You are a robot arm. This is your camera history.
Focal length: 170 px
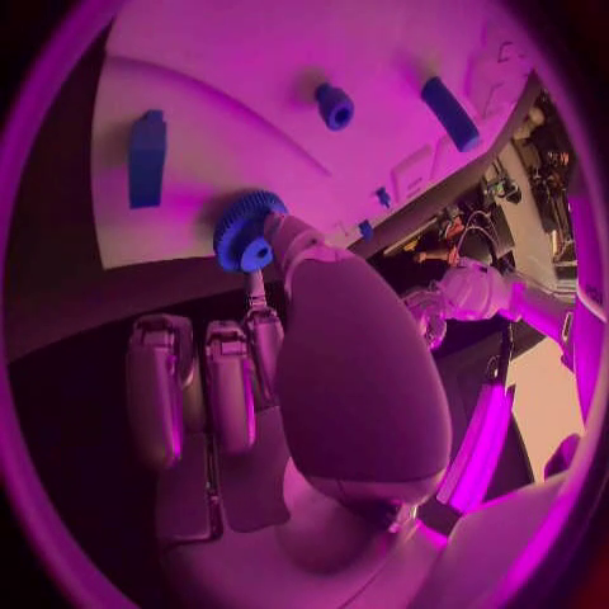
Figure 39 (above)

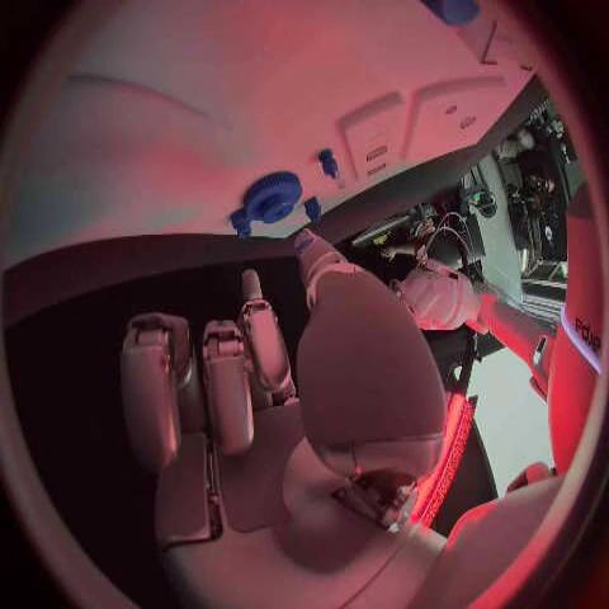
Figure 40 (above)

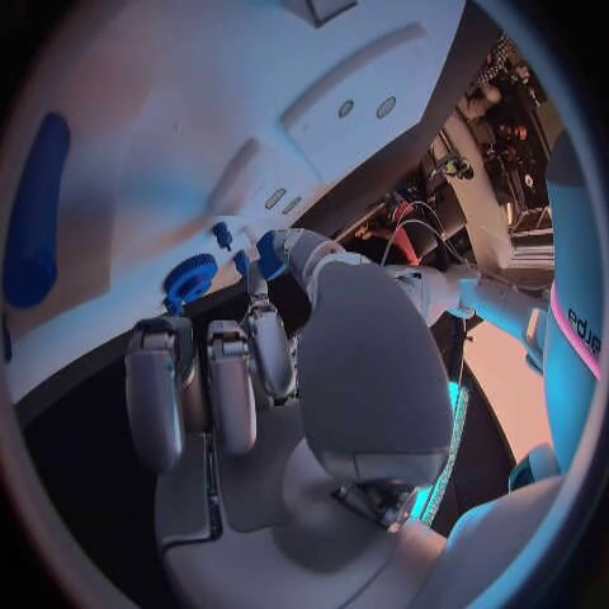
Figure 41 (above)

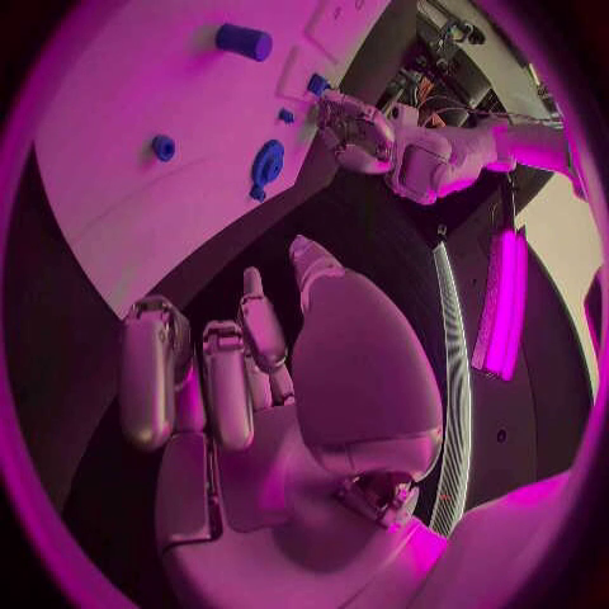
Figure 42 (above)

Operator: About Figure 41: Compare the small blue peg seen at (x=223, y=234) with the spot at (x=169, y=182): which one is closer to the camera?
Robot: spot at (x=169, y=182)
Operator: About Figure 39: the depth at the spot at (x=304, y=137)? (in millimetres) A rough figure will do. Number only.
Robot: 75
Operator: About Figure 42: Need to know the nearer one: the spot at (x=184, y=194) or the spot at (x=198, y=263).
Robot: spot at (x=184, y=194)
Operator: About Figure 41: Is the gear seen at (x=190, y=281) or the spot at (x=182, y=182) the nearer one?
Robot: spot at (x=182, y=182)
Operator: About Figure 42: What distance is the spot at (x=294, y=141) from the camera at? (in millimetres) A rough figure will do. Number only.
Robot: 239
